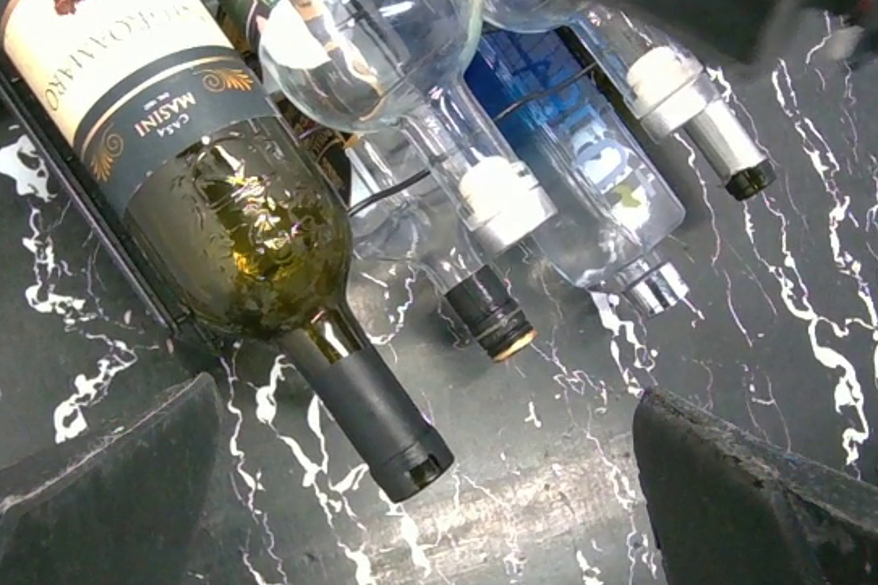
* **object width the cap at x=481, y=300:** 1.1 inches.
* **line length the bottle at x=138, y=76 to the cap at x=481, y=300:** 7.8 inches.
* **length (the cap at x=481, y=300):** 1.9 inches.
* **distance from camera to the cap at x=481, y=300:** 14.6 inches.
